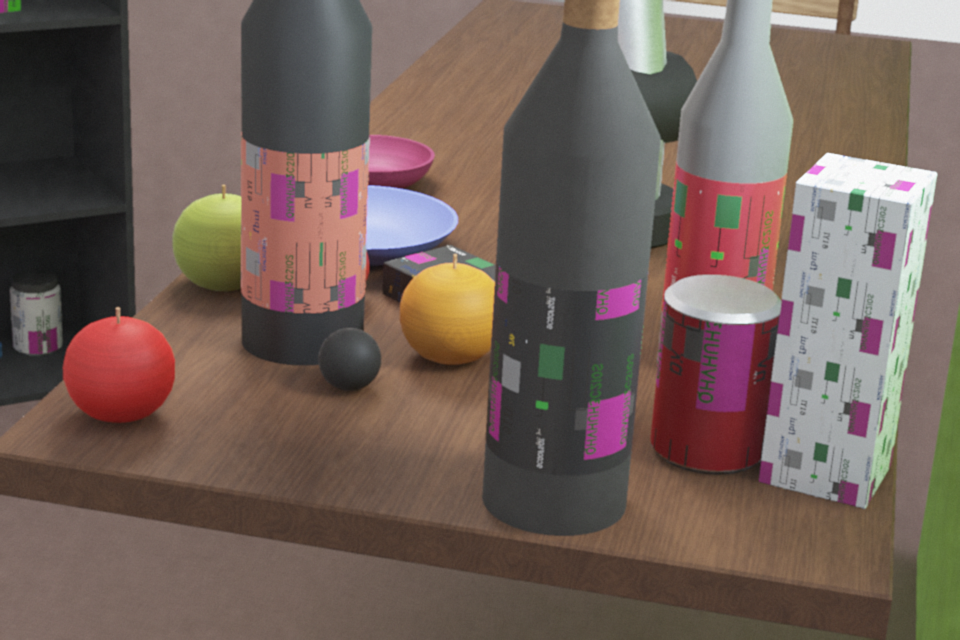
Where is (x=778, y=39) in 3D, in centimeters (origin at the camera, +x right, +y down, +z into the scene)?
(37.3, -35.0, 222.7)

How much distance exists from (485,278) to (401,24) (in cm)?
417.8

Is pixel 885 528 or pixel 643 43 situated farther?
pixel 643 43

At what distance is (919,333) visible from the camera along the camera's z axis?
3.30 m

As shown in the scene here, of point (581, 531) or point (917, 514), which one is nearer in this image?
point (581, 531)

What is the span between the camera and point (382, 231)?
4.915 feet

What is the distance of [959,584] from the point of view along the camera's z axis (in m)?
1.83

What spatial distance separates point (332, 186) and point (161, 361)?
0.17 metres

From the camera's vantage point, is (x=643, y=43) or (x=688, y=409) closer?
(x=688, y=409)

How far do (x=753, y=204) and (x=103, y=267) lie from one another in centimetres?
193.8

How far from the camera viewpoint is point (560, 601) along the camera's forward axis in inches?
93.45

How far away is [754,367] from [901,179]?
145mm

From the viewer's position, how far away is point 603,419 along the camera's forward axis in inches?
40.27

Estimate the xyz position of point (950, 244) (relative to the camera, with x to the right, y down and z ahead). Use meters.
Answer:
(0.994, -0.159, 3.765)

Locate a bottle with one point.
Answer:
(570, 285)

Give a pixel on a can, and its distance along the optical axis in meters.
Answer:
(714, 373), 1.097 meters

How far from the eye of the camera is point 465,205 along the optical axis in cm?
158.3

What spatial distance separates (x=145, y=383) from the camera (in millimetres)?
1123

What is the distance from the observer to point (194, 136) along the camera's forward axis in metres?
4.20
